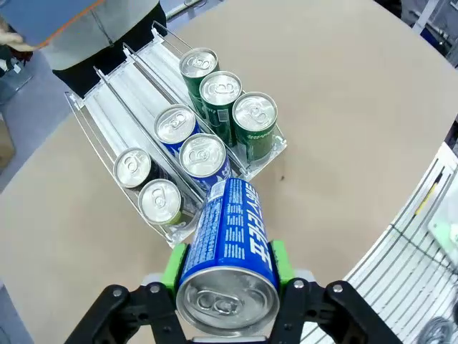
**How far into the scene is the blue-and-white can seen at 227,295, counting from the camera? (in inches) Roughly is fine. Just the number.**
4

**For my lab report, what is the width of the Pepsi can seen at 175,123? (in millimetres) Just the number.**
51

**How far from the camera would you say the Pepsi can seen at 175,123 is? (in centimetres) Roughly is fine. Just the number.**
29

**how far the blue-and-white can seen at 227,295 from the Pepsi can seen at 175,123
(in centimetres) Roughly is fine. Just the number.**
22

